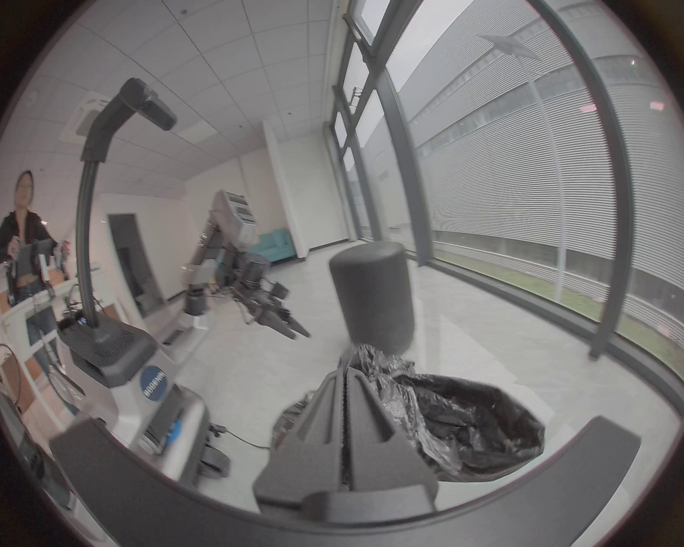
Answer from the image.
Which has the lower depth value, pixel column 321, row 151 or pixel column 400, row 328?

pixel column 400, row 328

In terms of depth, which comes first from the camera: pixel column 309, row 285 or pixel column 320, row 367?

pixel column 320, row 367

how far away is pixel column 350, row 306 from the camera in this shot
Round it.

2 feet

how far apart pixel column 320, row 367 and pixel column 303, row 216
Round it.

13 feet

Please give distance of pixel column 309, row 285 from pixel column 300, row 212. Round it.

9 feet

